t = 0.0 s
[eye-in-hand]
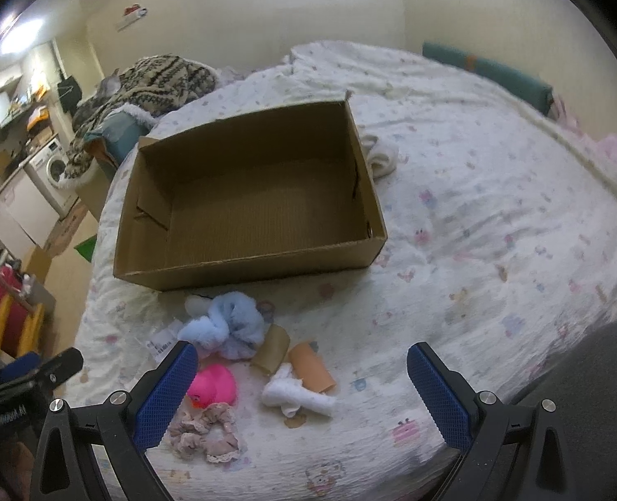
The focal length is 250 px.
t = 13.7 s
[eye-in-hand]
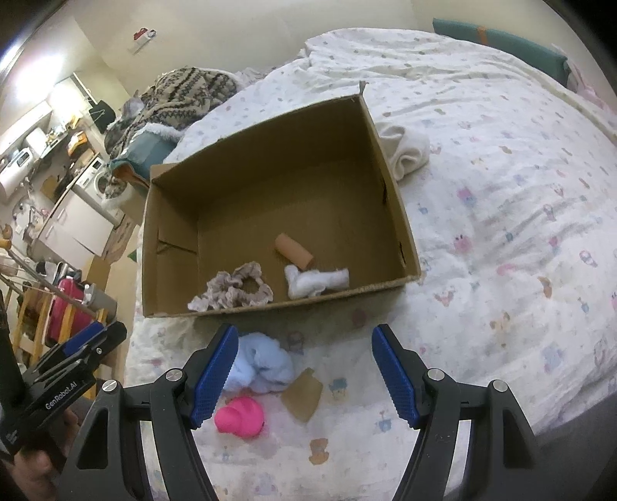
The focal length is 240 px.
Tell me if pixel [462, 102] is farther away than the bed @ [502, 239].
yes
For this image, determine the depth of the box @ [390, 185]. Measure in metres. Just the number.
0.174
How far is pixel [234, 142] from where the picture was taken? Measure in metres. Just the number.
0.229
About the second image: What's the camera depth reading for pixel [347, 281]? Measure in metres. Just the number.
0.245
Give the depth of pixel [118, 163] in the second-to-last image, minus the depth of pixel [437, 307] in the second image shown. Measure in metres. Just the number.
0.294
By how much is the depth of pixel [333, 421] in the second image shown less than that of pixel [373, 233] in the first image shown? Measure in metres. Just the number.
0.066
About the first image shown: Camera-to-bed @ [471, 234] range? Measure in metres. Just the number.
0.291
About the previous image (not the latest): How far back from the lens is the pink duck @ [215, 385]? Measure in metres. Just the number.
0.196
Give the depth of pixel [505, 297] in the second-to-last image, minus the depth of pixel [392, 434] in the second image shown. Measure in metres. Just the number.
0.060
